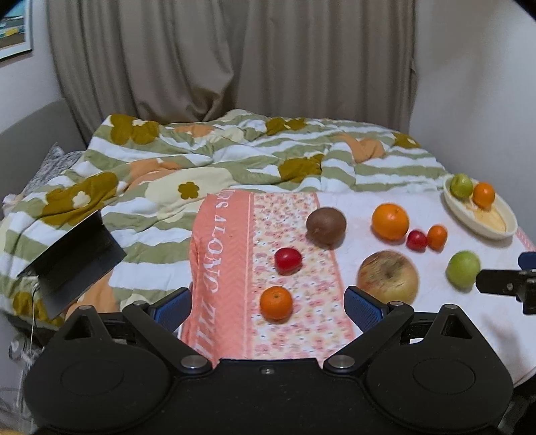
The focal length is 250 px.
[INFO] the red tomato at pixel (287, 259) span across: 3.4cm
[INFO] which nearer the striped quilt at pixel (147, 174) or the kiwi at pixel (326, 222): the kiwi
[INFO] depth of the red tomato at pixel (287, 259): 29.8cm
